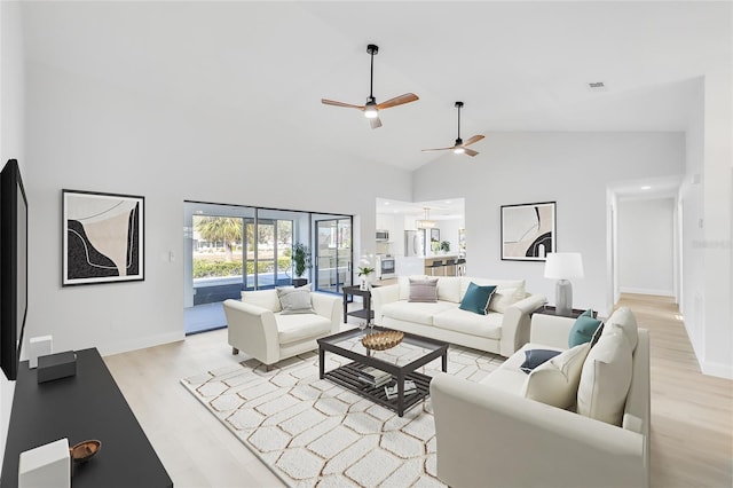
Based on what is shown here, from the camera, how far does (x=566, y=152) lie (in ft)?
20.2

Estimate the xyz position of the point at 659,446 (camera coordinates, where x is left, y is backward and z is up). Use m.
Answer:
(-1.98, -2.37, -1.36)

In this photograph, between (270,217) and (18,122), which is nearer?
(18,122)

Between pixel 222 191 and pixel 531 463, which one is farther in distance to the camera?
pixel 222 191

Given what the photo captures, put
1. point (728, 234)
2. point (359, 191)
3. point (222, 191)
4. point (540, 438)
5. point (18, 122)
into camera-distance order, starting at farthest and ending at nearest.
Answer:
1. point (359, 191)
2. point (222, 191)
3. point (728, 234)
4. point (18, 122)
5. point (540, 438)

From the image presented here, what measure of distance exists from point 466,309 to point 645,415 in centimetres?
279

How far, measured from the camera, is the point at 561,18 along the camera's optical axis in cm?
285

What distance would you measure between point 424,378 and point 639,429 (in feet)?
6.25

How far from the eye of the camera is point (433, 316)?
4332 millimetres

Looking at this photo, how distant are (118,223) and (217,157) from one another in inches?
60.7

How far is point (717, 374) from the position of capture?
3.52 metres

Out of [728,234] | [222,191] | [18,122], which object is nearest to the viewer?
[18,122]

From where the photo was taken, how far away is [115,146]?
13.8 feet

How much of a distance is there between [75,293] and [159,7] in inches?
124

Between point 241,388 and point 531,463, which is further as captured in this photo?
point 241,388

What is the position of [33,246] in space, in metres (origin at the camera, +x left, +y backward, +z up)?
(3.49, -3.69, -0.03)

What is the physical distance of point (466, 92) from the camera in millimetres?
4934

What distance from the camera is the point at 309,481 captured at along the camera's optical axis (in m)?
2.04

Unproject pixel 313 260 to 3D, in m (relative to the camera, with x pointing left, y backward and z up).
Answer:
(1.03, -6.78, -0.32)

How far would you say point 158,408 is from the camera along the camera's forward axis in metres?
2.90

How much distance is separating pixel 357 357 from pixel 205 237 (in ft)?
10.9

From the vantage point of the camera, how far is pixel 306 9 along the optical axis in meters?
3.44

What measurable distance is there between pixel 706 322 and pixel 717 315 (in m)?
0.12
